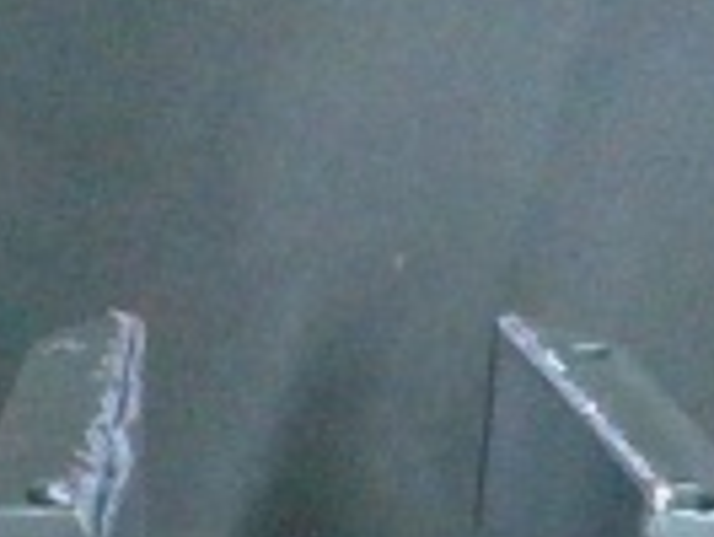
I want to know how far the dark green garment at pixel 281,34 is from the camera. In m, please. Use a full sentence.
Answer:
The dark green garment at pixel 281,34 is at a depth of 0.137 m.
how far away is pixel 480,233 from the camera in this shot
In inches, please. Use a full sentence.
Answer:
From the lens, pixel 480,233 is about 5.7 in away.
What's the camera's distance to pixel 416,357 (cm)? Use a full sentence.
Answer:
The camera sees pixel 416,357 at a depth of 14.3 cm.
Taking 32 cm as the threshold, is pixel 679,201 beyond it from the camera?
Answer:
No.
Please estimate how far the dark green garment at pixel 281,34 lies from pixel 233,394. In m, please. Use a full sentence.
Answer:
The actual distance between the dark green garment at pixel 281,34 and pixel 233,394 is close to 0.042 m.
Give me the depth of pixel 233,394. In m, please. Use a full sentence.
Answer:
The z-distance from the camera to pixel 233,394 is 0.134 m.
